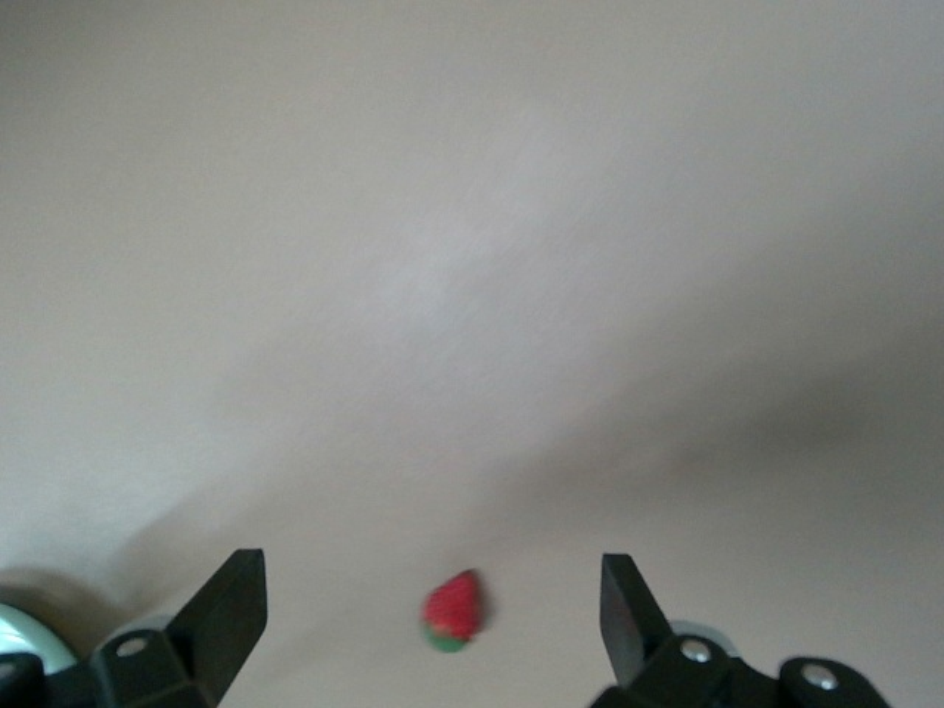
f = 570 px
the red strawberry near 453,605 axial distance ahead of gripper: 0.137 meters
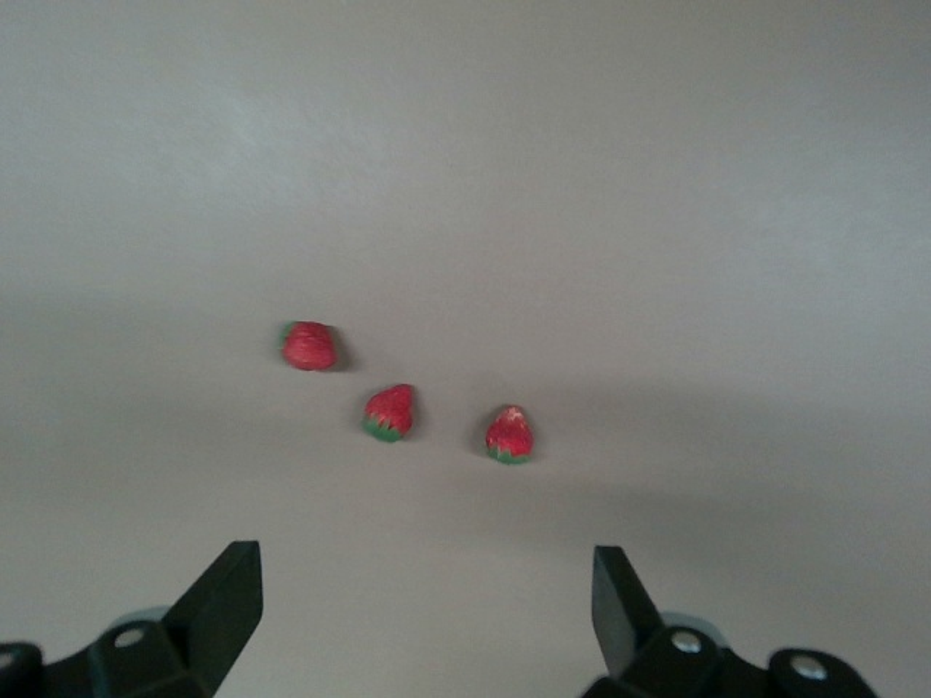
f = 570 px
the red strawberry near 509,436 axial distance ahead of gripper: 0.191 meters
